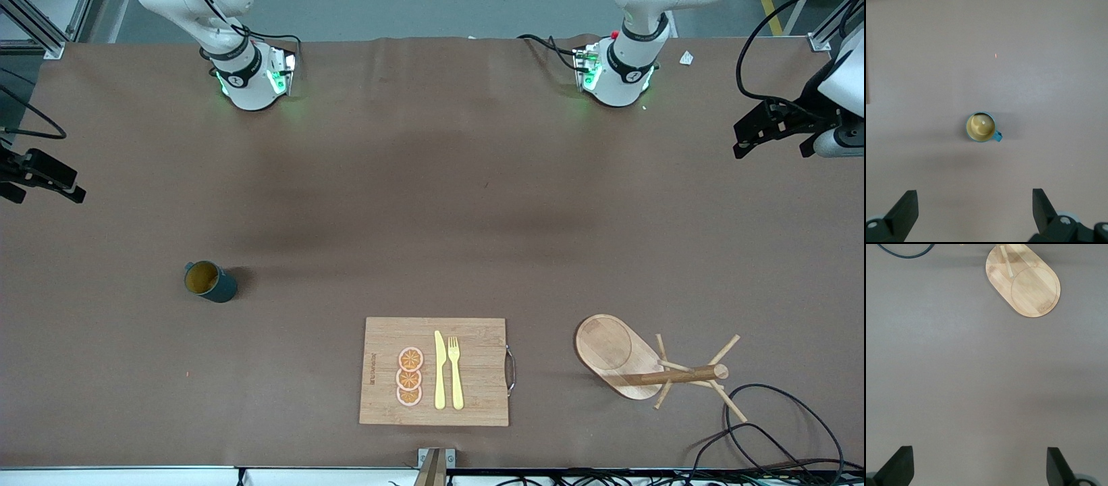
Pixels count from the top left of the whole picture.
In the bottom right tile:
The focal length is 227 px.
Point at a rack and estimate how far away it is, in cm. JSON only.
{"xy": [1024, 279], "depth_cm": 59.1}
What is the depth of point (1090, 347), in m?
0.617
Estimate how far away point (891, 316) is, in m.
0.632
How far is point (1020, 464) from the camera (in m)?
0.678
